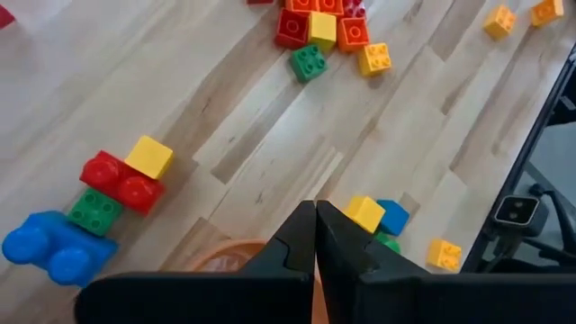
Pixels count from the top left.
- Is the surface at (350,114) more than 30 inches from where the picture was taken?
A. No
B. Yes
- A. No
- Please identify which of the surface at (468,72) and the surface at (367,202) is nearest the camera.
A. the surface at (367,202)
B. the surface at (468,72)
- A. the surface at (367,202)
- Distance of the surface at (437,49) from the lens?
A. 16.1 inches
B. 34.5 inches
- A. 16.1 inches
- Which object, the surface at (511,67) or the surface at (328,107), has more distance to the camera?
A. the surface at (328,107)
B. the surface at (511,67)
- B. the surface at (511,67)
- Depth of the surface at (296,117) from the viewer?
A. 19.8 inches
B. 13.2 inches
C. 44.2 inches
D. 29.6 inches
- B. 13.2 inches
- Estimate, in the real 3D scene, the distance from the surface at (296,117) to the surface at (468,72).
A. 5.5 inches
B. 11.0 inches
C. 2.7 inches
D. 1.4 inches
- B. 11.0 inches
